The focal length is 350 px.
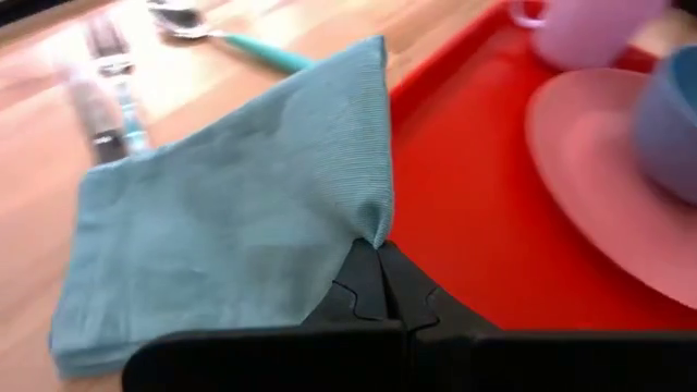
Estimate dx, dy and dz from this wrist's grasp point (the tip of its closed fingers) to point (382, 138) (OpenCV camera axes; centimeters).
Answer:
(0.1, -3.9, 0.8)

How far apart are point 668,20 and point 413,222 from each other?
0.52 metres

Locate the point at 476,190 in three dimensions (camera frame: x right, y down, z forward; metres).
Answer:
(0.105, -0.008, 0.294)

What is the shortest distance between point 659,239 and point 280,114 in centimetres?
31.5

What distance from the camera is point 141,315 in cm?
20.7

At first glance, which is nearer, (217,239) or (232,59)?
(217,239)

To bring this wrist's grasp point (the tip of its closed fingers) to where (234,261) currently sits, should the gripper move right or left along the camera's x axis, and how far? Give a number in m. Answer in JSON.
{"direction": "left", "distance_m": 0.075}

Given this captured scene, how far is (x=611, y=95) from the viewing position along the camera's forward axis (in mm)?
356

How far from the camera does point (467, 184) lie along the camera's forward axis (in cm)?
29.5

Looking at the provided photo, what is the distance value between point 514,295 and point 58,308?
29.6cm

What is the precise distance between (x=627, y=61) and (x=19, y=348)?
0.56 m

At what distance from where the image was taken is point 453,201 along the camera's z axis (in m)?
0.28

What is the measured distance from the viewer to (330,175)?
127mm

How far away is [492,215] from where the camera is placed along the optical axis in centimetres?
28.3

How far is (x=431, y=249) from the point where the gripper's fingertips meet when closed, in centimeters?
16.0

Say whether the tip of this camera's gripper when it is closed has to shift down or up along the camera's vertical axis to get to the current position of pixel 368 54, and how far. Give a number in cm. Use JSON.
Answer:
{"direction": "up", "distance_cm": 7.0}

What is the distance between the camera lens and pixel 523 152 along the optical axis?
32.1 cm

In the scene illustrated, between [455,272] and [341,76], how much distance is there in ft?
0.58

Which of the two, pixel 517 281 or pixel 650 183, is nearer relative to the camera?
pixel 517 281

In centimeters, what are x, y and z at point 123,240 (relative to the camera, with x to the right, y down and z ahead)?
(-14.7, 2.6, 22.6)

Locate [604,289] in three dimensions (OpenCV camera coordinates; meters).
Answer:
(0.192, 0.068, 0.263)

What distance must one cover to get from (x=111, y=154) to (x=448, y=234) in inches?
10.29

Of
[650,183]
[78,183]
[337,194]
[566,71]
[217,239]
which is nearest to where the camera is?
[337,194]

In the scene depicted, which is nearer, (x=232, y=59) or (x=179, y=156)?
(x=179, y=156)

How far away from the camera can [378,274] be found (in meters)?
0.08

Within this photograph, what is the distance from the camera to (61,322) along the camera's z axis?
0.20 meters

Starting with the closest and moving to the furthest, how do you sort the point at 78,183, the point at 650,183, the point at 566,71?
1. the point at 78,183
2. the point at 650,183
3. the point at 566,71
